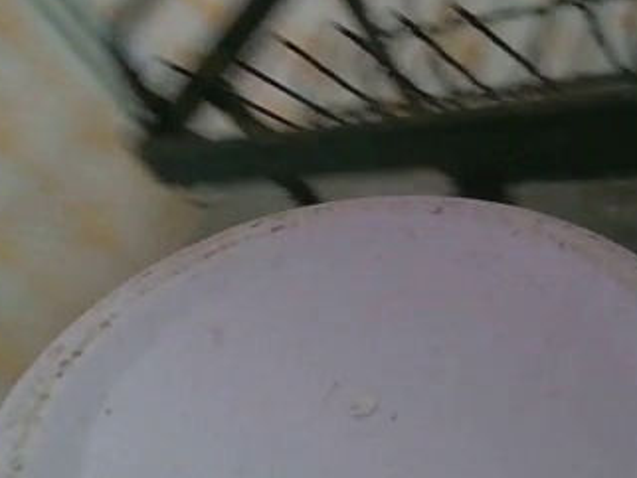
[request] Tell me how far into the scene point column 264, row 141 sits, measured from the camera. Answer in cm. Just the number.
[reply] 24.3
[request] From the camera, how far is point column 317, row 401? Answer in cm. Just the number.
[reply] 6.0
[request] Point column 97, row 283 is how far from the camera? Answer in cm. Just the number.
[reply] 76.4
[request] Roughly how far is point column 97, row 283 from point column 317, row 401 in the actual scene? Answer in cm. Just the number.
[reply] 73.4
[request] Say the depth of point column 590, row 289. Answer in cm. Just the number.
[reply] 6.4
